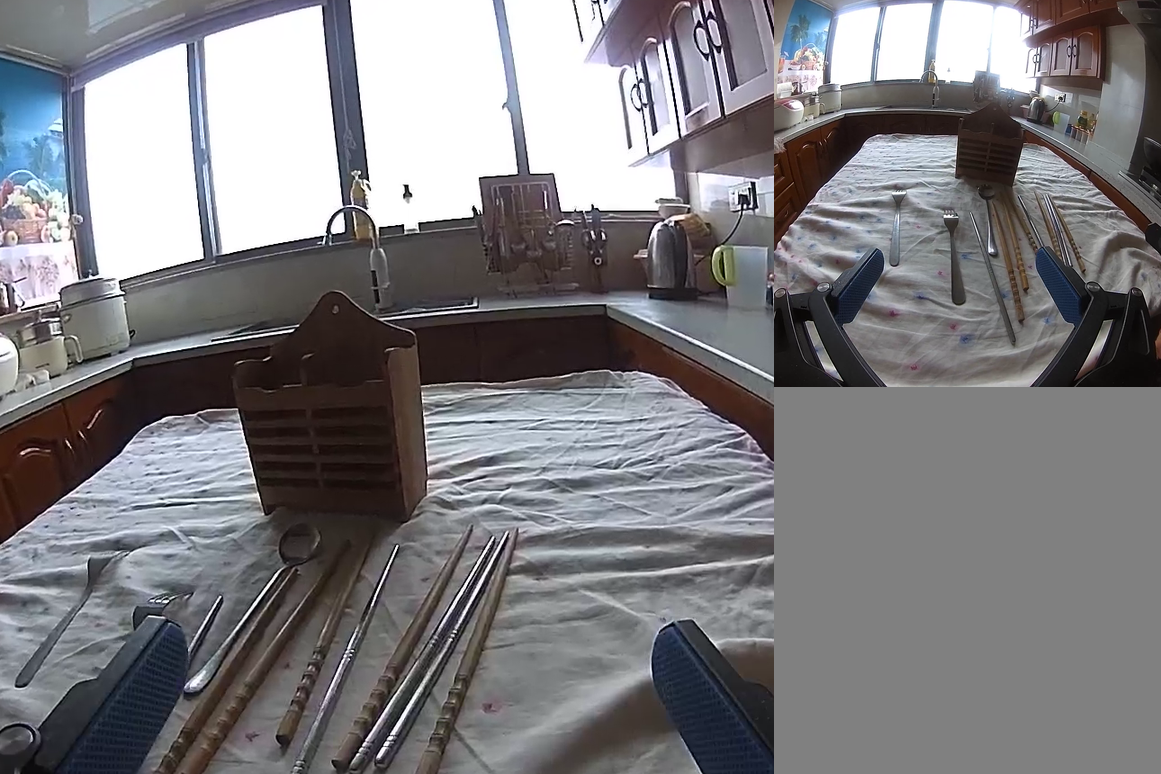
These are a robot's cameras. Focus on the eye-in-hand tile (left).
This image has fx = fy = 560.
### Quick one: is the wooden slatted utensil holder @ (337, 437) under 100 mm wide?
Nope.

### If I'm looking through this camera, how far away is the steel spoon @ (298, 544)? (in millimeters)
From where the picture was taken, the steel spoon @ (298, 544) is about 416 mm away.

